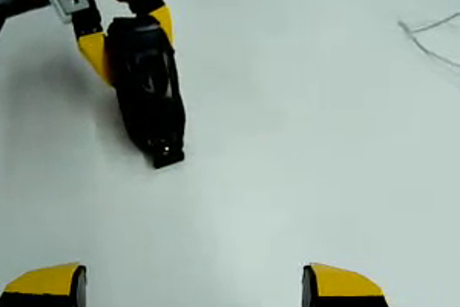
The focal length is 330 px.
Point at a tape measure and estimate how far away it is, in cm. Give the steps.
Location: (147, 89)
Opposite edges: (132, 18), (160, 166)
Size in pixels = √((160 − 132)² + (166 − 18)²) = 151 px
Actual size ≈ 11.2 cm
Distance from the camera = focal length × actual size / size in pixels = 330 × 11.2 / 151 = 24.5 cm
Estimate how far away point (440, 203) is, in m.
0.184
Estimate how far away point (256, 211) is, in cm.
19.7
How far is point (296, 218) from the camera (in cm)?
19.1
